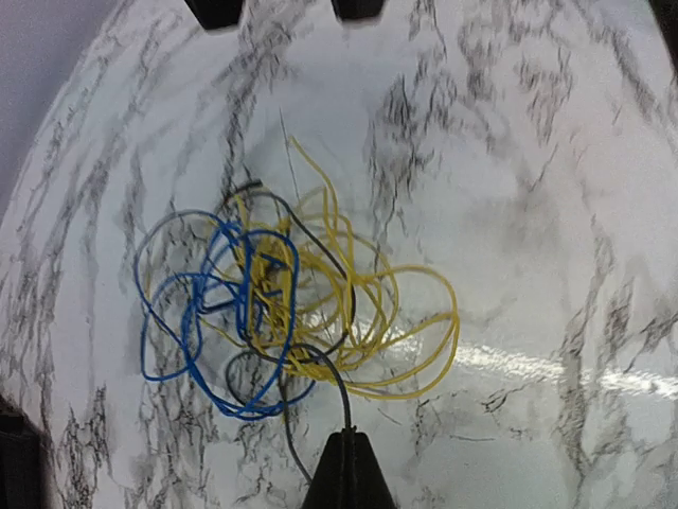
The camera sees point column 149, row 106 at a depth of 27.6cm.
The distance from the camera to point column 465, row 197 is 18.6cm.
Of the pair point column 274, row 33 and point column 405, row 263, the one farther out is point column 274, row 33.
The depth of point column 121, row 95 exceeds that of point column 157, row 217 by 6.1cm.
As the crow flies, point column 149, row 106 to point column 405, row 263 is 27.2cm.
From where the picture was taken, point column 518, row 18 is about 20.7cm away.
